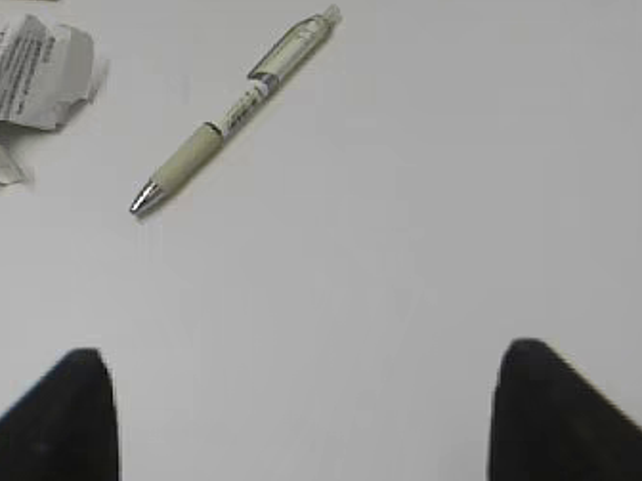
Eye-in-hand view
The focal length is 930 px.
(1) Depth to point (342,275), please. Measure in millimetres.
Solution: 392 mm
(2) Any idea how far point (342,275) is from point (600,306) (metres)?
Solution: 0.107 m
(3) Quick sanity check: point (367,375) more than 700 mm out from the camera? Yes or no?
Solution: no
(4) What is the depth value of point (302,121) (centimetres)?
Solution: 43.0 cm
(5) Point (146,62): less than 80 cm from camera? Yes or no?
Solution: yes
